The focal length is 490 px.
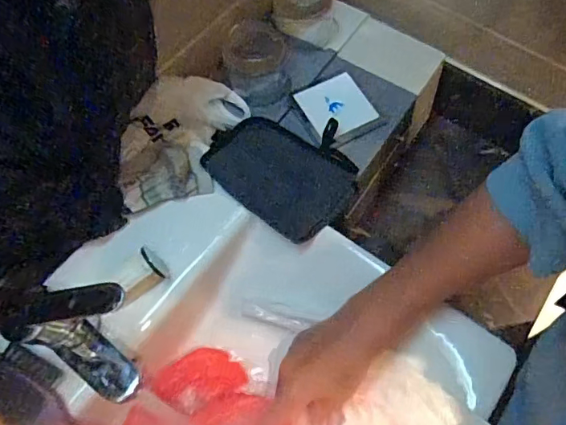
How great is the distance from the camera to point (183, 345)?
0.513 meters

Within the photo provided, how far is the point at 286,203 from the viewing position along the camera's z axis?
513mm

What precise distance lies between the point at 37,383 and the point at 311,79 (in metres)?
0.404

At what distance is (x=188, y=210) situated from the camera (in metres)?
0.518

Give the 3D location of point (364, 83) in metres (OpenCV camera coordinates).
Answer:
(0.098, -0.150, 0.563)

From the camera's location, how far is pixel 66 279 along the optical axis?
491 mm

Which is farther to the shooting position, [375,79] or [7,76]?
[375,79]

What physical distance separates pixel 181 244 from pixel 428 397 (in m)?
0.276

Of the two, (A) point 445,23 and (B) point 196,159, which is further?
(A) point 445,23

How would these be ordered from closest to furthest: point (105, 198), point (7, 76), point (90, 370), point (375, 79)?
point (90, 370), point (7, 76), point (105, 198), point (375, 79)

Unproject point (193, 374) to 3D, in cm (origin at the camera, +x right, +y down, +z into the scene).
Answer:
(-8.3, 15.7, 49.8)

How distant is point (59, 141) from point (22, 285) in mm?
135

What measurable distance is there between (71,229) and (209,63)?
8.71 inches

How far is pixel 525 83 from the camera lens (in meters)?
0.561

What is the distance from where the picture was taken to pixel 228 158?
529 millimetres

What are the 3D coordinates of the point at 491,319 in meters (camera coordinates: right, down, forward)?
(0.251, 0.126, 0.559)

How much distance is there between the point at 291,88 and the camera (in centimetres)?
56.9

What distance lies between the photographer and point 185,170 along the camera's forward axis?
513mm

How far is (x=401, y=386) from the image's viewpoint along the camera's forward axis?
440 mm

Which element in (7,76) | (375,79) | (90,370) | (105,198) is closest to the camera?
(90,370)

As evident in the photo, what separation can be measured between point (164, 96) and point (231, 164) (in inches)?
4.02

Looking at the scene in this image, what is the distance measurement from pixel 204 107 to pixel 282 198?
0.138 metres
